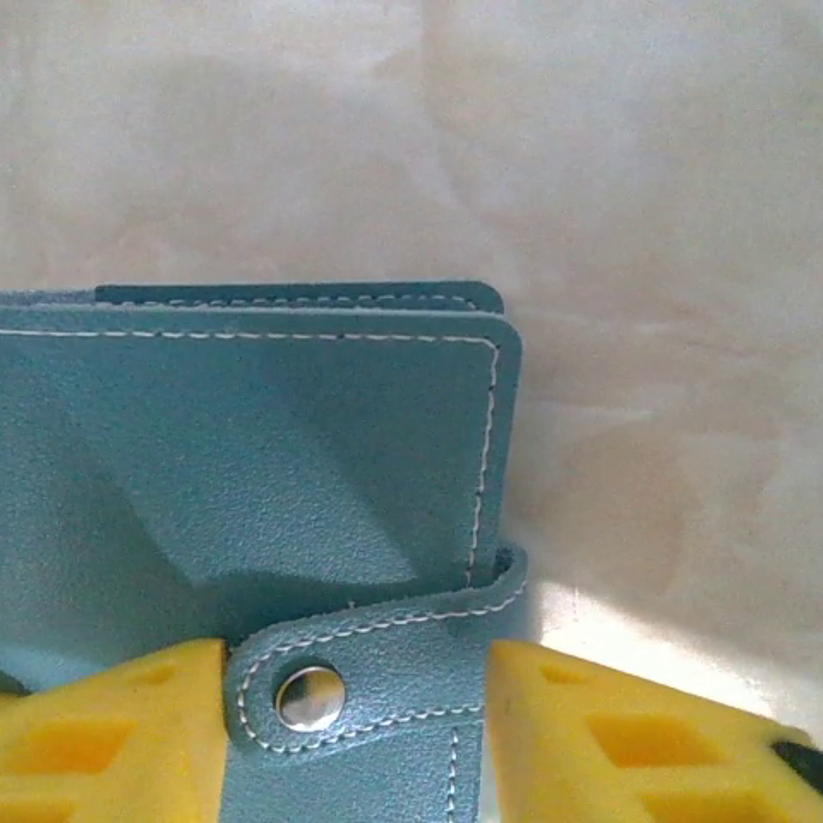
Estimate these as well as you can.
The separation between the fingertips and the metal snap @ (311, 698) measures 0.011 m.
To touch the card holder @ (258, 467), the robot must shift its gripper 0.013 m left, 0.031 m up and 0.003 m forward.
